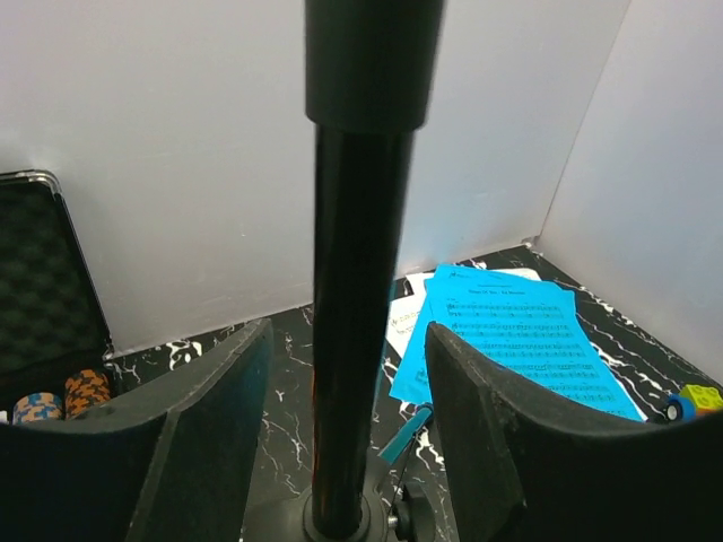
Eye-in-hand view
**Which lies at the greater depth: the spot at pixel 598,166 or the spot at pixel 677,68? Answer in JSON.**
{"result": "spot at pixel 598,166"}

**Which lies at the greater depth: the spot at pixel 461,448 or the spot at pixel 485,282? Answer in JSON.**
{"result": "spot at pixel 485,282"}

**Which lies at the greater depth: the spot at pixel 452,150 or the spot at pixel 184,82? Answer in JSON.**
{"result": "spot at pixel 452,150"}

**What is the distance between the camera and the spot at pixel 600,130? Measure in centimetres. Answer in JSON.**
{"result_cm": 65.9}

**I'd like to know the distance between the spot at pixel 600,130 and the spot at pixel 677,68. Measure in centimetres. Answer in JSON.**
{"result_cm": 12.2}

